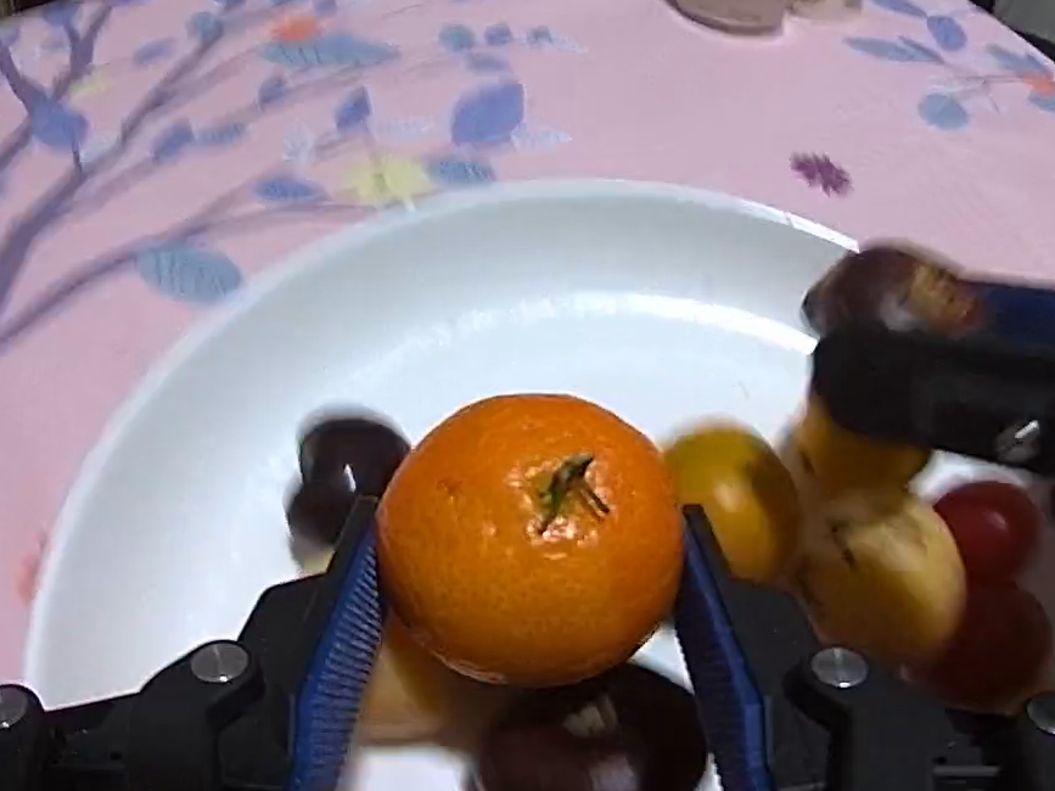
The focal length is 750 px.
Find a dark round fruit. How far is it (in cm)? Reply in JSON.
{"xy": [352, 459], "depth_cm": 15.1}
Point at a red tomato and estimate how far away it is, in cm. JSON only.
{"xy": [994, 519], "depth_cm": 14.7}
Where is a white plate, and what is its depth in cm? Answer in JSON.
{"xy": [656, 304], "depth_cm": 21.1}
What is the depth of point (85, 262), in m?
0.230
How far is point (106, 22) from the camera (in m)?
0.355
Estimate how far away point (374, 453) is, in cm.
15.3
